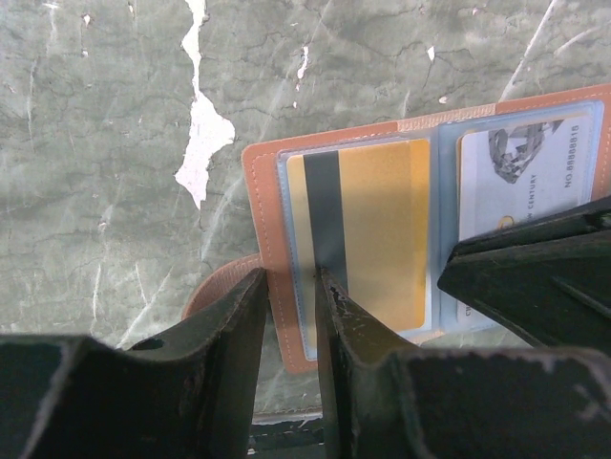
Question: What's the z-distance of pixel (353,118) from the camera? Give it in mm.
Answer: approximately 139 mm

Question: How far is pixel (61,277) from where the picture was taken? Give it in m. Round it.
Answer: approximately 0.14 m

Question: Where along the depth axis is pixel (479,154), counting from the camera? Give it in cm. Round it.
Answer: approximately 14 cm

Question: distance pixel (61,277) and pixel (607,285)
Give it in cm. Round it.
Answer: approximately 18 cm

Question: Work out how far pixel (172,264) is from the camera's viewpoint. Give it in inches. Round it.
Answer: approximately 6 in

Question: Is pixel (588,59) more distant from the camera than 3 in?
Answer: yep

